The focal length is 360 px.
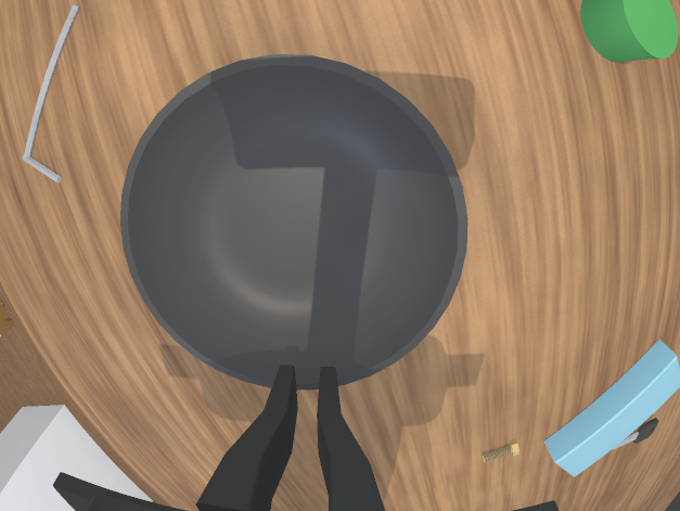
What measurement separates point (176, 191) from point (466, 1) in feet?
0.391

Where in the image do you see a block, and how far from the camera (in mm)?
[617,410], 144 mm

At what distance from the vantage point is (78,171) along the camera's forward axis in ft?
0.383

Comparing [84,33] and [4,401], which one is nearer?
[84,33]

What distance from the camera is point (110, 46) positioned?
0.099 m

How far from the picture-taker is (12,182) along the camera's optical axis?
0.383ft

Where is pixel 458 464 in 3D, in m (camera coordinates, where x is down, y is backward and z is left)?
(0.124, -0.178, -0.070)

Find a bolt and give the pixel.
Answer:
(502, 451)

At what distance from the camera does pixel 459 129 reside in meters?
0.112

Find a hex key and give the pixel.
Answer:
(42, 98)

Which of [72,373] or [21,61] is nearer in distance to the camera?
[21,61]

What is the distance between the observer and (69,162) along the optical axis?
4.52 inches

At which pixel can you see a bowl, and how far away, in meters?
(294, 220), 0.120 meters

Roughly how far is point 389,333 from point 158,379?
119 millimetres

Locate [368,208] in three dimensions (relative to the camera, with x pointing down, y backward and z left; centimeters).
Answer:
(-1.6, -11.9, -1.0)

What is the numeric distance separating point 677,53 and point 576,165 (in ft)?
0.294

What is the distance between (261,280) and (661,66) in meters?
0.198

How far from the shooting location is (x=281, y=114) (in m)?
0.103

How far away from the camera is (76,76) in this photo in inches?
4.01

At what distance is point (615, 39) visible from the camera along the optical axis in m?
0.082

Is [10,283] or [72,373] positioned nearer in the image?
[10,283]

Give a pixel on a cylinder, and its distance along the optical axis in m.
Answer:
(630,27), 0.071 m
